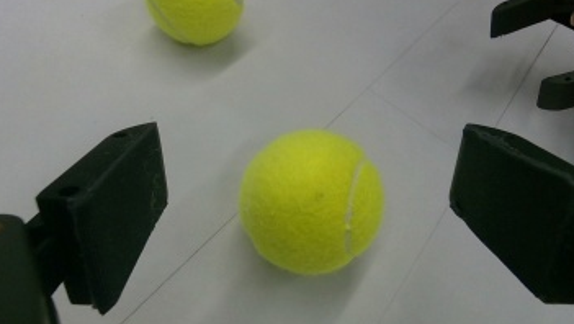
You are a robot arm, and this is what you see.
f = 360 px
Q1. Can you estimate how far the surface at (x=264, y=241) is from the surface at (x=123, y=175)?
A: 8 cm
B: 17 cm
A1. A: 8 cm

Q2. Estimate the camera's range to the surface at (x=126, y=205).
A: 4 cm
B: 8 cm
A2. B: 8 cm

Q3. Between the surface at (x=391, y=169) and the surface at (x=113, y=259), which is at greater depth?
A: the surface at (x=391, y=169)
B: the surface at (x=113, y=259)
A3. A: the surface at (x=391, y=169)

Q4. How far from the camera would you say the surface at (x=264, y=241) is?
A: 15 cm
B: 30 cm
C: 21 cm
D: 10 cm
A4. A: 15 cm

Q5. What's the straight distance from the surface at (x=126, y=205) over to the surface at (x=344, y=189)?
A: 8 cm
B: 4 cm
C: 17 cm
D: 2 cm
A5. A: 8 cm

Q6. Which sits in front relative to the camera, the surface at (x=123, y=175) or the surface at (x=344, y=189)?
A: the surface at (x=123, y=175)
B: the surface at (x=344, y=189)
A6. A: the surface at (x=123, y=175)

Q7. i need the depth for the surface at (x=355, y=175)
A: 10 cm
B: 15 cm
A7. B: 15 cm

